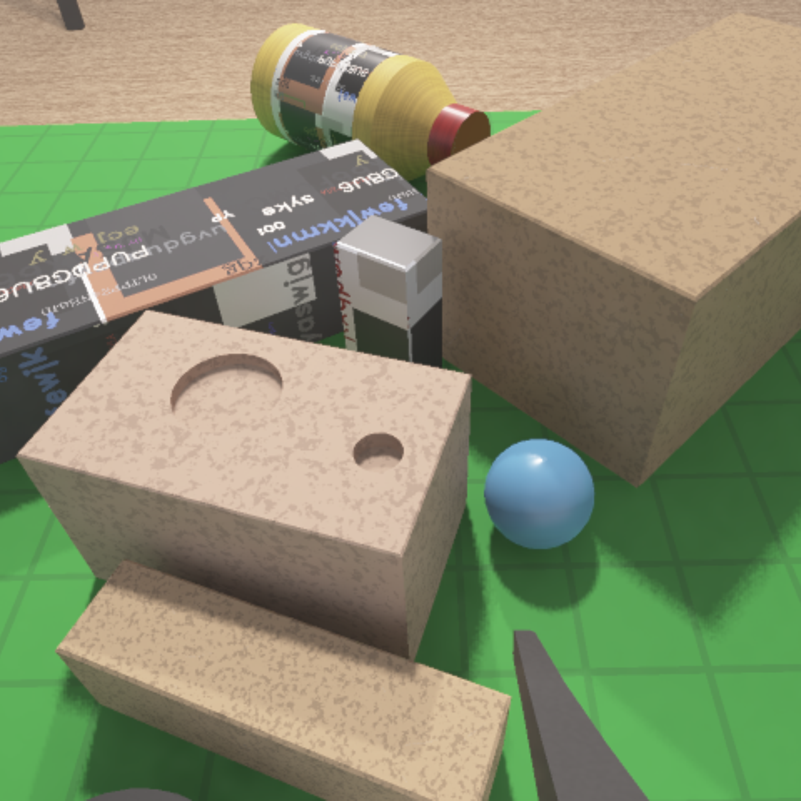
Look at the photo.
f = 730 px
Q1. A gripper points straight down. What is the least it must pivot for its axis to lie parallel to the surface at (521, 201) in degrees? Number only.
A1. 89

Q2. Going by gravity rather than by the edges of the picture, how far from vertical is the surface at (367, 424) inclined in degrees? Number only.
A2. 89

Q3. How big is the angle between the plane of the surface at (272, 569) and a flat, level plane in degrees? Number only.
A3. 90

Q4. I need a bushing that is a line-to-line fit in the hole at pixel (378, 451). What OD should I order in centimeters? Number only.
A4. 1

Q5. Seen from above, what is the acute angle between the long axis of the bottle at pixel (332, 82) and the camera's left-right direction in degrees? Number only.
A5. 40

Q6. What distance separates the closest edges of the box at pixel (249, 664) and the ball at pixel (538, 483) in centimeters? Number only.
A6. 5

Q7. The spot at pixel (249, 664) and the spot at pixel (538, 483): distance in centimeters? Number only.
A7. 8

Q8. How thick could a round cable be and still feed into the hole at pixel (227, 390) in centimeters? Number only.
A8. 3

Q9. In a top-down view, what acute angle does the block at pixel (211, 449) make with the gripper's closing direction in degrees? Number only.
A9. 18

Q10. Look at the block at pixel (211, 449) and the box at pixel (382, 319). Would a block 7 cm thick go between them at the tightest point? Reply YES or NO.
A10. NO

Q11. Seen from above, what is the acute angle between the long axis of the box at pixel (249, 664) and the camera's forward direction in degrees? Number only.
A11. 66

